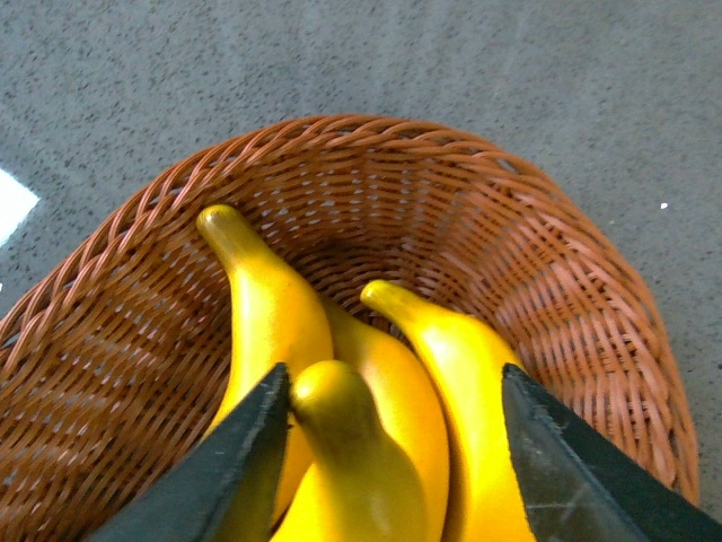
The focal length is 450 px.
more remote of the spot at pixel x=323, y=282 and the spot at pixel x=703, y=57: The spot at pixel x=703, y=57.
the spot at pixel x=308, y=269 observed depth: 21.8 cm.
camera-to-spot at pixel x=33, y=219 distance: 22.5 cm.
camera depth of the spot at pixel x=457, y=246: 21.7 cm.
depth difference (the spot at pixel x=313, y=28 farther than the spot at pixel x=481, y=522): 12.0 cm.
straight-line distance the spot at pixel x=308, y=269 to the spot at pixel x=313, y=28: 16.2 cm.
